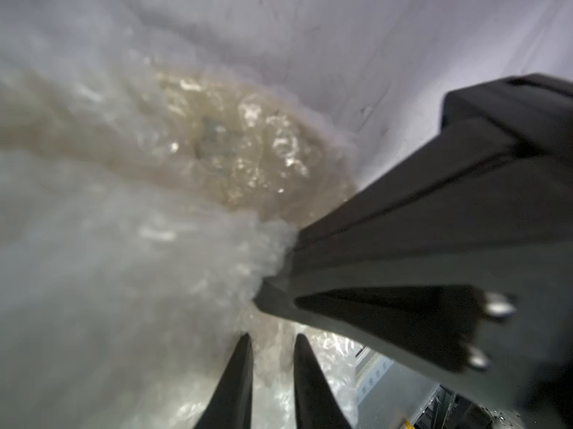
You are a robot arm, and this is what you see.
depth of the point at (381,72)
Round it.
I'd say 11 cm.
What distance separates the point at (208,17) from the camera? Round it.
Depth: 7 cm.
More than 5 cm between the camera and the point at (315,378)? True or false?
True
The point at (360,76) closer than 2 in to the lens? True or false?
False
